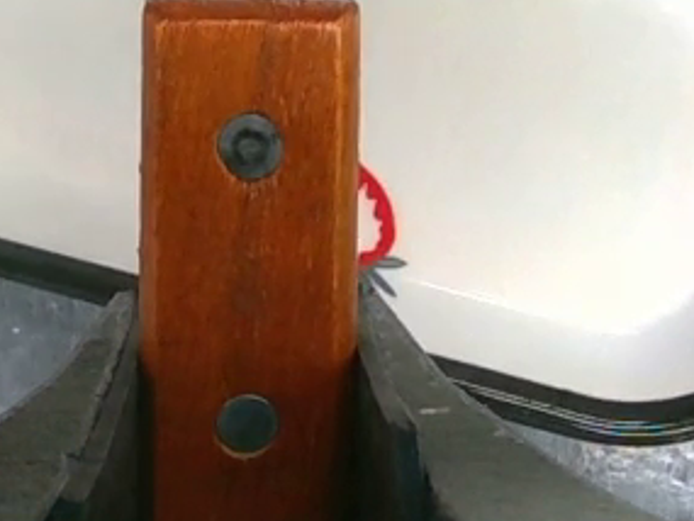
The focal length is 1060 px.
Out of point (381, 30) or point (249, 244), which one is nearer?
point (249, 244)

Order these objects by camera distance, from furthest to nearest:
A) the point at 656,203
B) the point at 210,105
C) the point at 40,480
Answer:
1. the point at 656,203
2. the point at 210,105
3. the point at 40,480

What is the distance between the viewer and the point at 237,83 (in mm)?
106

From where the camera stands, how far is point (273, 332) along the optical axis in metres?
0.112

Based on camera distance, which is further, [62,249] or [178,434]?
[62,249]

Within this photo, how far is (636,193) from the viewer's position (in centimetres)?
23.6

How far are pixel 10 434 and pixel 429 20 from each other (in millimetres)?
166

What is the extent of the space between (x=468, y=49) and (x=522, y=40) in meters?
0.012

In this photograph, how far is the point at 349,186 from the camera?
11.0 centimetres

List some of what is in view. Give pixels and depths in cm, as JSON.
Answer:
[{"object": "spatula", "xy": [249, 183], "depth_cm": 10.8}]

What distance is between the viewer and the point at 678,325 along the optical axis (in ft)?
0.773

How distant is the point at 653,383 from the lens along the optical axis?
0.234 meters

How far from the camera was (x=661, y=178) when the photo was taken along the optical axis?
0.770 feet

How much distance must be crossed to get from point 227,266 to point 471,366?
131mm

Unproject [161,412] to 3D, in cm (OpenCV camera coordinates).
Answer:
(-2.0, 1.6, 11.2)

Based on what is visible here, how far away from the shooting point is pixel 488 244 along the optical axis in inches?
9.46

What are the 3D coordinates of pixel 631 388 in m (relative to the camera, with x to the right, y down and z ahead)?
(0.061, 0.027, 0.234)
